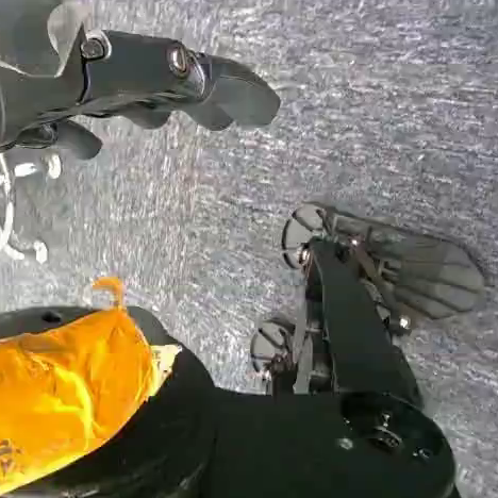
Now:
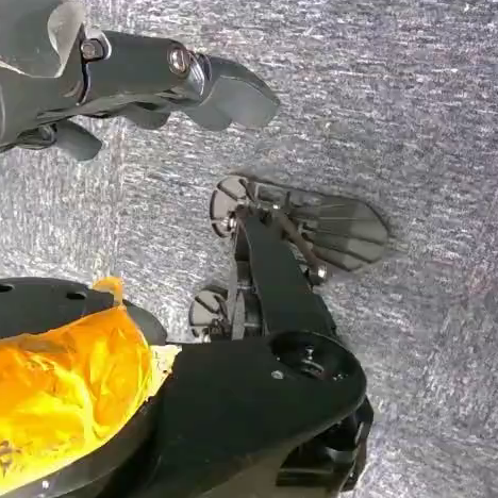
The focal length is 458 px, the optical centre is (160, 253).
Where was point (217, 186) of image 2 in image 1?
[292, 215]
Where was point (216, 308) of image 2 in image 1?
[280, 342]
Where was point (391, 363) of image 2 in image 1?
[479, 429]
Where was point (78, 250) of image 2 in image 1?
[143, 268]
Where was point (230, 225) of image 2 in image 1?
[302, 256]
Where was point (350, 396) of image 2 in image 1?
[435, 481]
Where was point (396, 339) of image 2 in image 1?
[487, 403]
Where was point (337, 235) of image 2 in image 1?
[423, 278]
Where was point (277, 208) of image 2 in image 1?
[356, 243]
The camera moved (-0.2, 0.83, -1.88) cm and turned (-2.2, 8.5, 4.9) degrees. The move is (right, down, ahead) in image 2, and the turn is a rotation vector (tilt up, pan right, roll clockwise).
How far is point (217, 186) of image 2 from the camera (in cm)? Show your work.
In image 1: (292, 215)
Lens distortion: small
With the camera's turn undone = (292, 215) rotated by (2.2, -8.5, -4.9) degrees = (217, 191)
Shift in y = 191 - 186 = 5 px, too small to triangulate
Estimated depth ≈ 63.1 cm
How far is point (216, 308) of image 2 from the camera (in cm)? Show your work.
In image 1: (280, 342)
Lens distortion: small
With the camera's turn undone = (280, 342) rotated by (2.2, -8.5, -4.9) degrees = (215, 314)
Shift in y = 314 - 308 = 6 px, too small to triangulate
Estimated depth ≈ 70.1 cm
